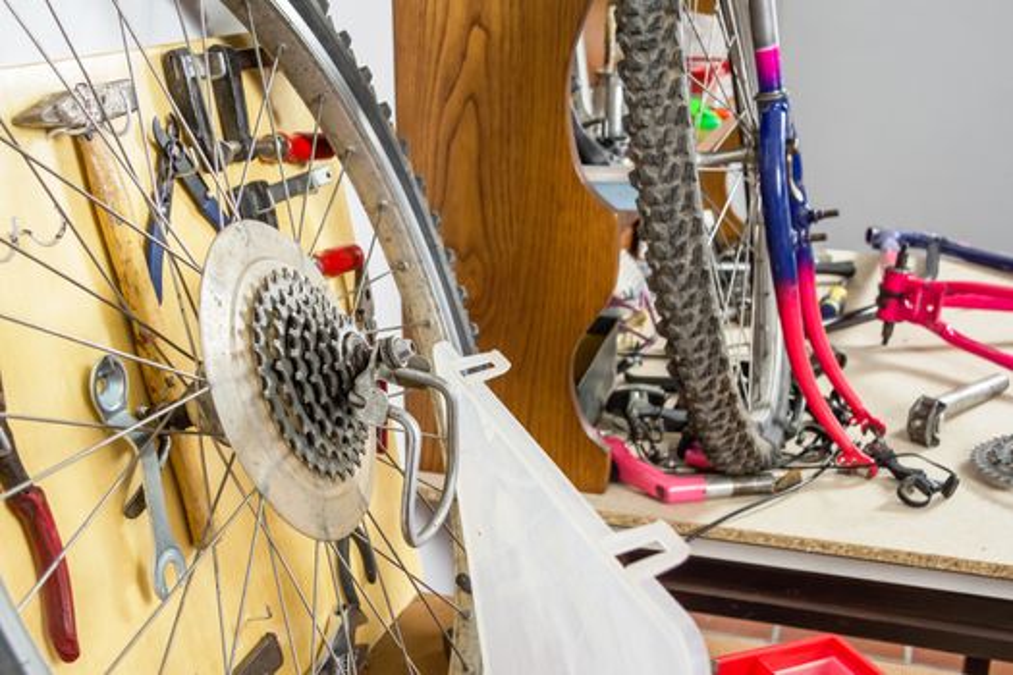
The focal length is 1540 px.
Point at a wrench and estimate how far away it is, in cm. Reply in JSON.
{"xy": [149, 463], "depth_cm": 92.9}
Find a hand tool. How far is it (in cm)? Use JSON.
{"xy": [126, 261], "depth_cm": 93.6}
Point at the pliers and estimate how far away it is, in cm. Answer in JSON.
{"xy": [164, 189], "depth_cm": 97.2}
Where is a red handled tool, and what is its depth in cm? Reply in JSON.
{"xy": [292, 149], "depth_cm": 110.1}
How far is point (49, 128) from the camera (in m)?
0.892
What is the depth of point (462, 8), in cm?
127.6
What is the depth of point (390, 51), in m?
1.316
